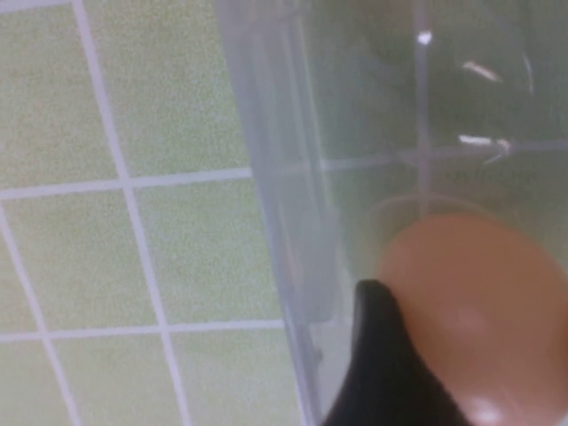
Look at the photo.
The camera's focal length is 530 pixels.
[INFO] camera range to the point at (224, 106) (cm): 14.1
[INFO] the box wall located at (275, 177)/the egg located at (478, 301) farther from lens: box wall
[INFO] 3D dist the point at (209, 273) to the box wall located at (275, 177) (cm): 3.7
